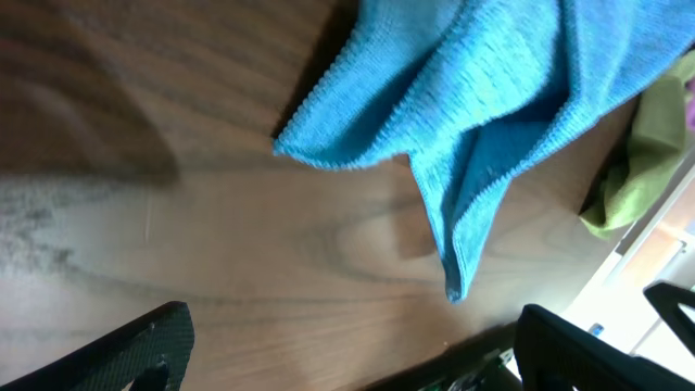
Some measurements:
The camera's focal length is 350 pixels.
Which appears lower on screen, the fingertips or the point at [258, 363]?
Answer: The point at [258, 363].
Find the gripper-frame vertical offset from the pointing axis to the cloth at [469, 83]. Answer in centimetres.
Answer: 5.2 centimetres up.
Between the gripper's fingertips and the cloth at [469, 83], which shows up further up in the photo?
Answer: The cloth at [469, 83].
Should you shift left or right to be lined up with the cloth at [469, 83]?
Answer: Right.
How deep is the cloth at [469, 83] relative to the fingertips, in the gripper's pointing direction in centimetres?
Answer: ~7.1 centimetres.
